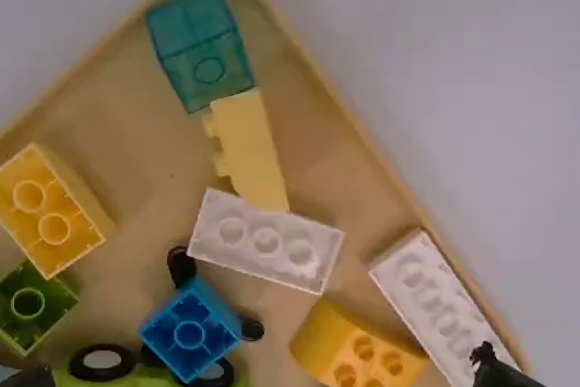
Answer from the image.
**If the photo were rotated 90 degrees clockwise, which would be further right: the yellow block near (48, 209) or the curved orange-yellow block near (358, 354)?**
the yellow block

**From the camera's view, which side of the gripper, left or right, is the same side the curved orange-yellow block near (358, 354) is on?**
right

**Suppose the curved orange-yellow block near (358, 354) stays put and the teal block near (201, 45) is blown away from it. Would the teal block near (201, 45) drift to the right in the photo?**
no

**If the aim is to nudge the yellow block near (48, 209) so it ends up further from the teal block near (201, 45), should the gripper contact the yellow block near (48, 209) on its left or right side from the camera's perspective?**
right

